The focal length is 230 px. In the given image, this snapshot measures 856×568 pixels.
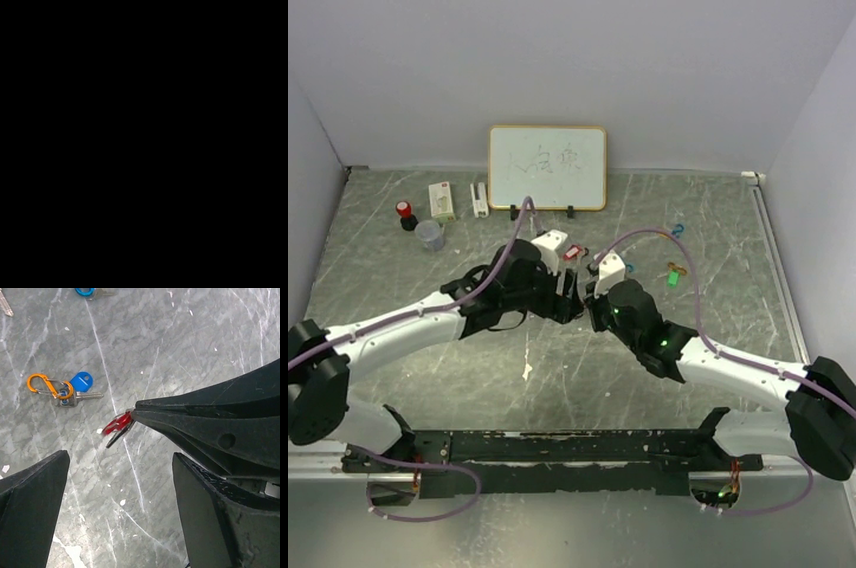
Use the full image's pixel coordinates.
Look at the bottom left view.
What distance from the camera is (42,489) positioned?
0.394 feet

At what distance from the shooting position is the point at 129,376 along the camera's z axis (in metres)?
0.302

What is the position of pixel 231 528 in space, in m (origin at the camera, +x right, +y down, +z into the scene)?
(0.029, 0.031, 0.072)

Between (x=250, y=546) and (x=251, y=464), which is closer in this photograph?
(x=250, y=546)

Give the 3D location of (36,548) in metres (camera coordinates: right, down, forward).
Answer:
(-0.050, 0.059, 0.108)

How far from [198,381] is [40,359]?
22.0 cm

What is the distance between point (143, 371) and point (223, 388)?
7.84 inches

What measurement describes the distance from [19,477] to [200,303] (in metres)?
0.363

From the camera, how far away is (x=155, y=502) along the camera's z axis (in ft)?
1.002

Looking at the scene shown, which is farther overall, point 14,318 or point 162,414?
point 14,318

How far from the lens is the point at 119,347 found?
0.980 ft

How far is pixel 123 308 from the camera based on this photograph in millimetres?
304

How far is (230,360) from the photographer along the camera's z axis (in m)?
0.370

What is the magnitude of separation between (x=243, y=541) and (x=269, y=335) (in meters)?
0.442

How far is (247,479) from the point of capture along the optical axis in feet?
0.430

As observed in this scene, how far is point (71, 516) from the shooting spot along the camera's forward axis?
26.3cm

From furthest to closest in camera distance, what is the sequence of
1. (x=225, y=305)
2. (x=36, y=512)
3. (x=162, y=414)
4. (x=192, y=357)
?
1. (x=225, y=305)
2. (x=192, y=357)
3. (x=162, y=414)
4. (x=36, y=512)
